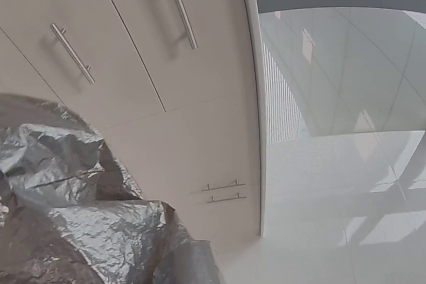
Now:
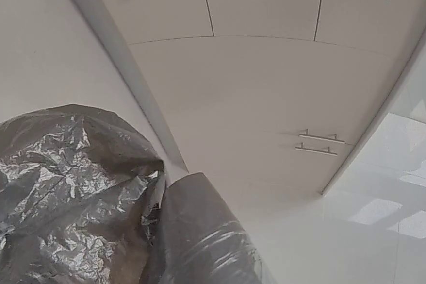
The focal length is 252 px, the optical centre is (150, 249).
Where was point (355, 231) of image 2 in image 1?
[303, 261]
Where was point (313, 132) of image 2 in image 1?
[216, 185]
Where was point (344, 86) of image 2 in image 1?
[215, 136]
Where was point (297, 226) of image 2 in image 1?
[243, 272]
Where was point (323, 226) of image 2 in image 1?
[269, 265]
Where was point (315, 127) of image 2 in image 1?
[214, 180]
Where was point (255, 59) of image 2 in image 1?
[132, 141]
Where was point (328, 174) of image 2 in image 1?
[254, 215]
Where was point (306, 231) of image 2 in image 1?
[253, 274]
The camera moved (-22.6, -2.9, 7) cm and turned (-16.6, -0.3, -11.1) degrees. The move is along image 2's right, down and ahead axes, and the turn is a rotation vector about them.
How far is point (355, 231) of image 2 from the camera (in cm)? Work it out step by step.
Same point in image 1: (303, 261)
Lens distortion: too large to triangulate
Depth by eye ≈ 92.6 cm
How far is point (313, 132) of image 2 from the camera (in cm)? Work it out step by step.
Same point in image 1: (216, 185)
Lens distortion: too large to triangulate
Depth by eye ≈ 66.5 cm
